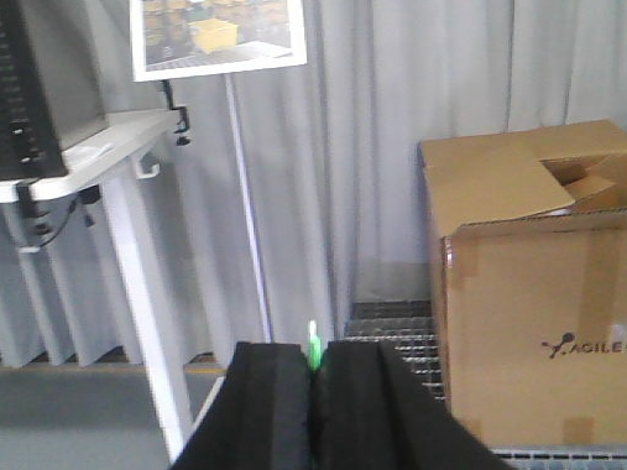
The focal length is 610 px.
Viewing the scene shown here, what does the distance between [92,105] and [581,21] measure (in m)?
1.107

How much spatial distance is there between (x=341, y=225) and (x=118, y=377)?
83.6 cm

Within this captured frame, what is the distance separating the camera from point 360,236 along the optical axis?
1736 millimetres

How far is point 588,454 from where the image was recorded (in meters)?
1.132

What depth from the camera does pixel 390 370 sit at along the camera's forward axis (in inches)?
3.96

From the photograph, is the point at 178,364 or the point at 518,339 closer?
the point at 518,339

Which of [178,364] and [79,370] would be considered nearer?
[178,364]

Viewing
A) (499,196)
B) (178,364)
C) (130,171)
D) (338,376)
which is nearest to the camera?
(338,376)

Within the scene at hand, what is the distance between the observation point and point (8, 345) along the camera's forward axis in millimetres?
1905

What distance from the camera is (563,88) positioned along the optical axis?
1.519 metres

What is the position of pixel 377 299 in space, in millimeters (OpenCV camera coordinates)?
(193, 196, 1840)

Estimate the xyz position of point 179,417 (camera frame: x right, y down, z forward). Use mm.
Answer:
(-303, 414, 1398)

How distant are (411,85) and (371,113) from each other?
122mm

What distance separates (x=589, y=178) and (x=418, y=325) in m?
0.558

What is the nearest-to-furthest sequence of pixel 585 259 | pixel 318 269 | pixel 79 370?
pixel 585 259, pixel 318 269, pixel 79 370

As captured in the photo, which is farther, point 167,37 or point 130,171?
point 130,171

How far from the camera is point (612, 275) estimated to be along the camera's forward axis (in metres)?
1.008

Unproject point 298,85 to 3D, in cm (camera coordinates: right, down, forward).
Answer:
(-3.6, -36.2, 147.7)

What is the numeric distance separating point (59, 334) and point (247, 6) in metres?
1.305

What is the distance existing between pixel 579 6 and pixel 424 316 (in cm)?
87.2

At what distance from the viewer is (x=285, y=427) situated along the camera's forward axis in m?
0.085

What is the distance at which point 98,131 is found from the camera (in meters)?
1.172

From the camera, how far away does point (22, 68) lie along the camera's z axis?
2.902 feet
